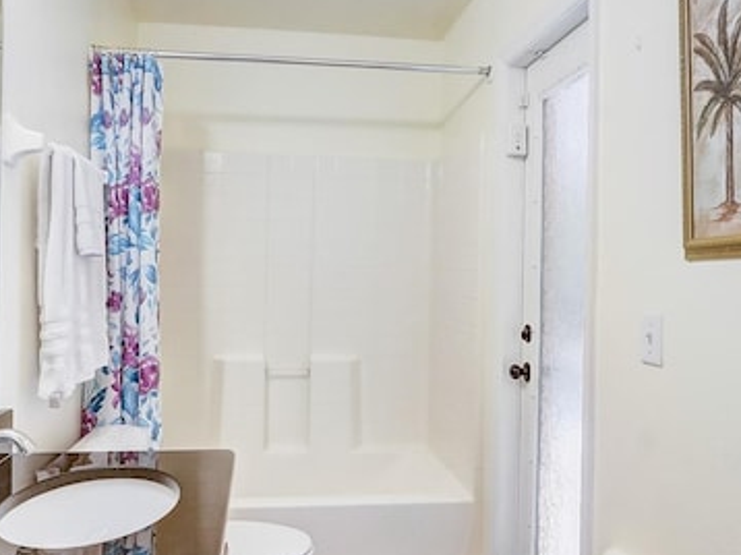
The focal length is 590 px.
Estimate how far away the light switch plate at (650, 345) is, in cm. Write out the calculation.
Endpoints: (652, 316), (652, 367)
True span: about 11.2 cm
Span in the image = 367 - 316 = 51 px
Depth = focal length * true span / span in the image = 590 * 11.2 / 51 = 129.6 cm
